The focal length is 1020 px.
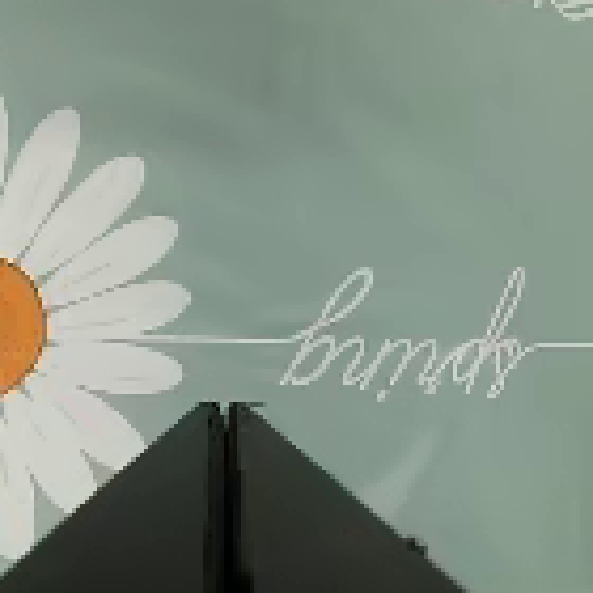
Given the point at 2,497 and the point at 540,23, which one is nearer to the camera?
the point at 2,497

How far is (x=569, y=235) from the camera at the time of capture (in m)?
0.353

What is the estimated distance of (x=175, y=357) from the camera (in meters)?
0.277

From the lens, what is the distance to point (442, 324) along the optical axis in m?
0.328

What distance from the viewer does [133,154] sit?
10.30 inches

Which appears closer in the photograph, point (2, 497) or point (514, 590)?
point (2, 497)

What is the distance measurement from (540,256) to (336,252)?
0.083 m

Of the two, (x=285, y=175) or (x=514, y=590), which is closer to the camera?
(x=285, y=175)

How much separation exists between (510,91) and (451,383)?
0.314ft

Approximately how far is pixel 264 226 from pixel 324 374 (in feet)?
0.164

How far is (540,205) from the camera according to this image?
1.127ft

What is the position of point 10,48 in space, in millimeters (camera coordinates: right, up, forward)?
(-69, 60, 240)

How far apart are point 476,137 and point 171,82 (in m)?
0.107

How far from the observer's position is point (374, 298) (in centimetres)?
31.2

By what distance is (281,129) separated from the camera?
28.5cm

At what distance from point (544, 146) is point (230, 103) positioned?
119mm

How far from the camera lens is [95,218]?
0.258 metres

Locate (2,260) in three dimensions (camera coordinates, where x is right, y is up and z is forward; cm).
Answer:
(-7.2, 0.9, 24.7)

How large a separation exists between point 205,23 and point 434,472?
0.162 metres

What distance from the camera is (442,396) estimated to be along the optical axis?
0.333 m

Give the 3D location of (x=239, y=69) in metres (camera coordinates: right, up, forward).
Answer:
(-0.015, 0.062, 0.275)
